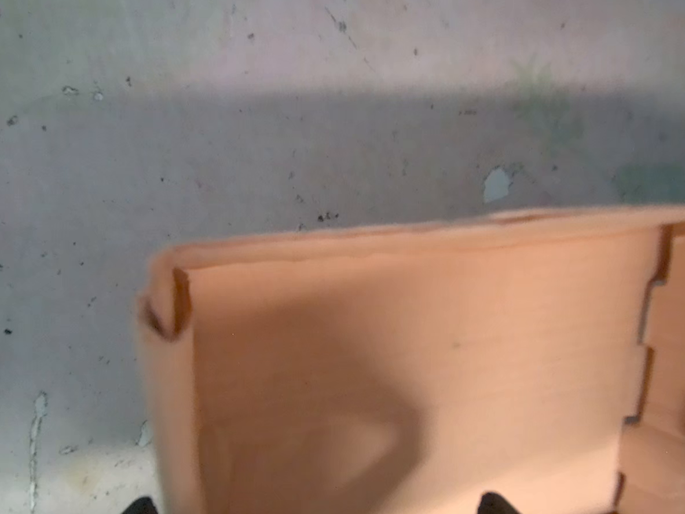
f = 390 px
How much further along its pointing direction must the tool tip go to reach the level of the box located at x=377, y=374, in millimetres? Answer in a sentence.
The approach depth from the fingertips to the box located at x=377, y=374 is about 31 millimetres.
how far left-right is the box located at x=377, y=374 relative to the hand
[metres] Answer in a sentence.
The sideways correction needed to align the end effector with the box located at x=377, y=374 is 0.020 metres to the right.
